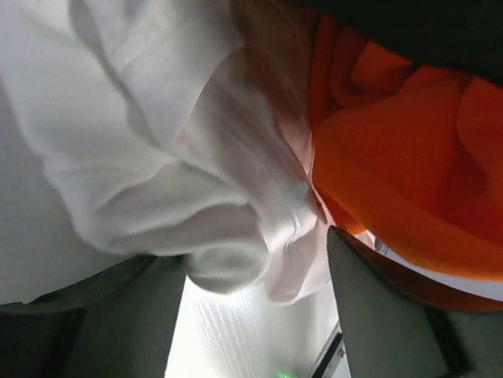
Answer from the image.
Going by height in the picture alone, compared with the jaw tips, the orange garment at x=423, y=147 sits higher.
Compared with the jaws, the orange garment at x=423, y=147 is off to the right.
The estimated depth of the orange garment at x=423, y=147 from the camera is 11.9 cm.
